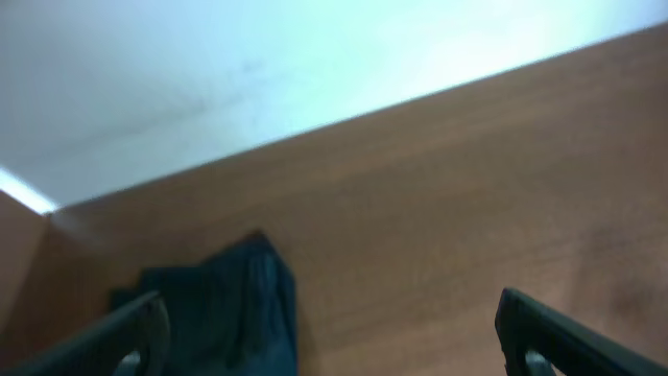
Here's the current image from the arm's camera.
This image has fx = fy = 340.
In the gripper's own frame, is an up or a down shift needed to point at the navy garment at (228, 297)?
The gripper should go down.
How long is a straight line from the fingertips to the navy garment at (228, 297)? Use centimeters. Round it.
I'd put it at 39 centimeters.
